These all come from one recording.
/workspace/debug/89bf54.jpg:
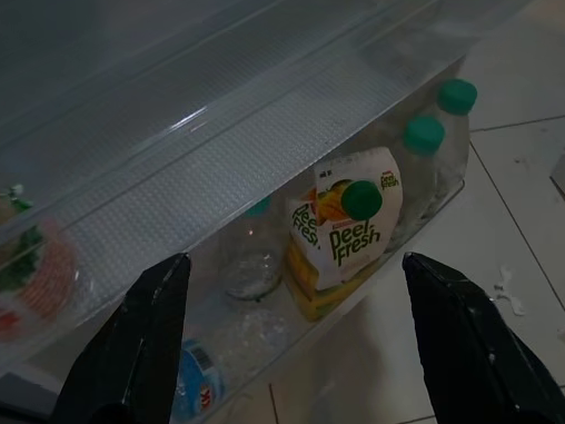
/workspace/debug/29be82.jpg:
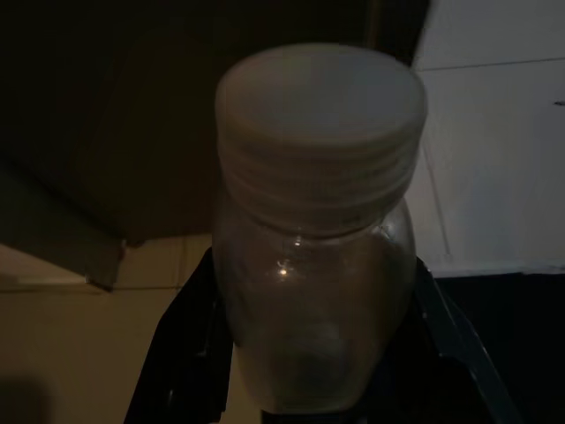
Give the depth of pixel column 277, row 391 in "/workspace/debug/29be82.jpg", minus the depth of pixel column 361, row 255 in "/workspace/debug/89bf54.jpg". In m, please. -0.256
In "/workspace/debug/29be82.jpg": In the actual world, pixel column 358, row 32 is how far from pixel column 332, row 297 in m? 0.311
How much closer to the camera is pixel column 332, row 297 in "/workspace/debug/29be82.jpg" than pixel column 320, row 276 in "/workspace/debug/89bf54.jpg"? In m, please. 0.272
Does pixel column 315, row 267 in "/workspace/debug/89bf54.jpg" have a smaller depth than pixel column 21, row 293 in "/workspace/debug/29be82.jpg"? Yes.
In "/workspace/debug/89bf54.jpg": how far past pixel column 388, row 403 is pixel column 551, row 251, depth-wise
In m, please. 0.139
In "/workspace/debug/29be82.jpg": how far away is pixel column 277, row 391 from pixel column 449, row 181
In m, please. 0.828
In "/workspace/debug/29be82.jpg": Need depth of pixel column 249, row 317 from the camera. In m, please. 0.072
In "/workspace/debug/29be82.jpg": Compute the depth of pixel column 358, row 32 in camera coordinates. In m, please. 0.319
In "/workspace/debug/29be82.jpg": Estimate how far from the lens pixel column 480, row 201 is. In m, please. 0.794
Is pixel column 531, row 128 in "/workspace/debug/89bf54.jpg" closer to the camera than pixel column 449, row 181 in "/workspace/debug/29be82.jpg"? No.
